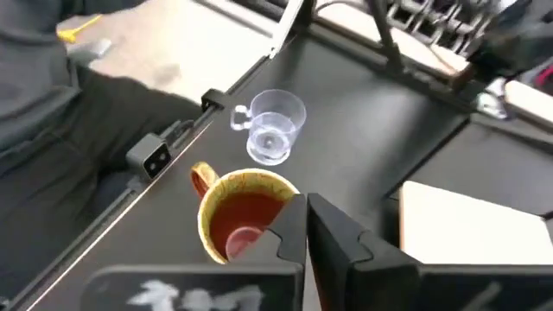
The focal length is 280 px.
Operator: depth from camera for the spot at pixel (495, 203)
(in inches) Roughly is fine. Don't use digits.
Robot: eighteen inches
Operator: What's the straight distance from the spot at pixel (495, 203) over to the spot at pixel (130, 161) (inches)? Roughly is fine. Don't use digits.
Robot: twenty-two inches
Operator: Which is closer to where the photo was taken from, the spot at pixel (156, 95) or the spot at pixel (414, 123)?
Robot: the spot at pixel (414, 123)
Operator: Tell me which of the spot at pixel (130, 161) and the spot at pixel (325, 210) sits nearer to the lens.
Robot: the spot at pixel (325, 210)
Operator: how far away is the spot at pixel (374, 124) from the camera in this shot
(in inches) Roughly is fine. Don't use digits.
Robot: twenty inches
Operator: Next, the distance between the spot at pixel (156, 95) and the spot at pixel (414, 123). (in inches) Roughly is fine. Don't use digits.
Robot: twenty-six inches
